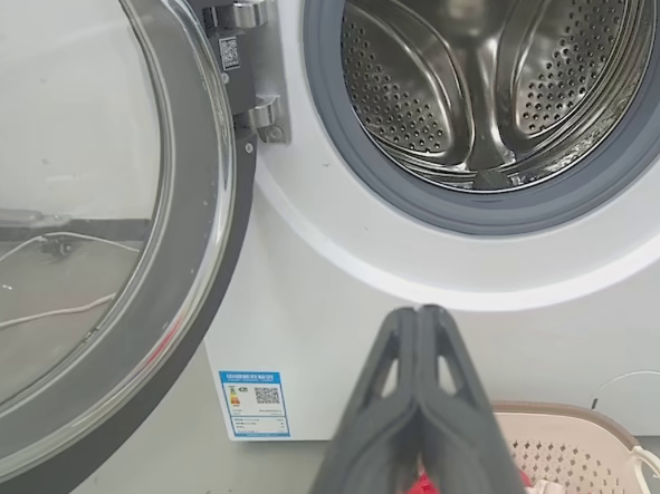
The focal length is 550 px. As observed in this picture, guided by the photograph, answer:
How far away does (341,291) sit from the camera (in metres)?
0.569

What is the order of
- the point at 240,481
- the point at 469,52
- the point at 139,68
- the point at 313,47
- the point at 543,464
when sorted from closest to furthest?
the point at 139,68 → the point at 313,47 → the point at 543,464 → the point at 240,481 → the point at 469,52

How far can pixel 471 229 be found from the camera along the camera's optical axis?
21.09 inches

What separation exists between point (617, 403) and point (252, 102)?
52.3 centimetres

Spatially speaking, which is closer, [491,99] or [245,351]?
[245,351]

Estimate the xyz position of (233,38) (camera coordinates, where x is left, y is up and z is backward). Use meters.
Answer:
(0.068, 0.154, -0.435)

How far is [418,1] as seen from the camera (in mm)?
784

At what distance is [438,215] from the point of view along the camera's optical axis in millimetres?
535

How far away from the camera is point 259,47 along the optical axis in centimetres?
47.7

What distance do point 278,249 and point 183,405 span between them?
0.380 metres

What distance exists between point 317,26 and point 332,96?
0.057 meters

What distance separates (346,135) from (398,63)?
37.0cm

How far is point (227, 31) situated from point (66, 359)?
0.252 meters

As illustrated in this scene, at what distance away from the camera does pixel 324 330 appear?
1.958ft

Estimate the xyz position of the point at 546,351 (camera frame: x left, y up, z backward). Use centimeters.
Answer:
(-23.8, -11.6, -57.4)

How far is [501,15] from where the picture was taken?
77.6 cm

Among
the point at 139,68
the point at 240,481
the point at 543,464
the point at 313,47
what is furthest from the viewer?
the point at 240,481

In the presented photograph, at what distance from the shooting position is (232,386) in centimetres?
65.6

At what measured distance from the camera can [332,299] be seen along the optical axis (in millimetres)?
575

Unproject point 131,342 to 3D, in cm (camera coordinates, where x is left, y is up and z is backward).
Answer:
(12.1, -6.0, -36.7)

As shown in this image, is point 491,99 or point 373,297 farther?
point 491,99

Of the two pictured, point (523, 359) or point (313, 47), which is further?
point (523, 359)

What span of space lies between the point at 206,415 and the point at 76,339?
0.458 metres
